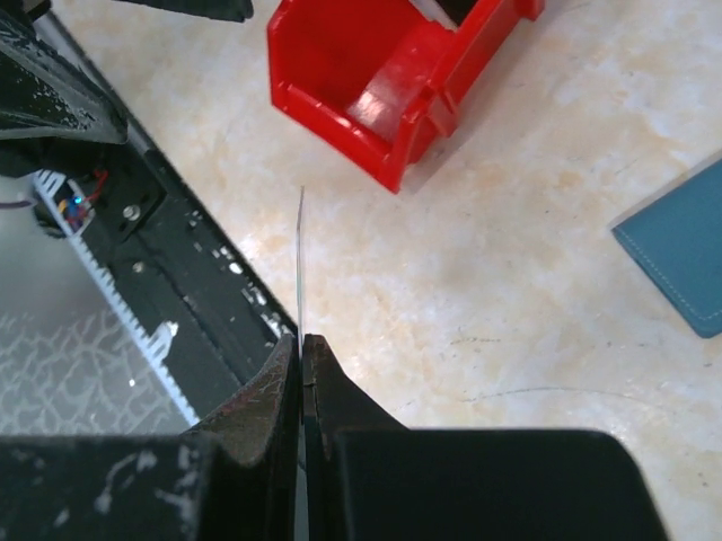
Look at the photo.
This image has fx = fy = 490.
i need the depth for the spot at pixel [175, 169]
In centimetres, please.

42 cm.

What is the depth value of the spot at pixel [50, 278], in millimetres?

471 mm.

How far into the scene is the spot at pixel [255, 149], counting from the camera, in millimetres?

397 mm.

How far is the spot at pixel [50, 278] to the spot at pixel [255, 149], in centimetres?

27 cm.

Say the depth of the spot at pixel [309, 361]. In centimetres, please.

12 cm.

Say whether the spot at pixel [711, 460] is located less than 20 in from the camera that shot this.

Yes.

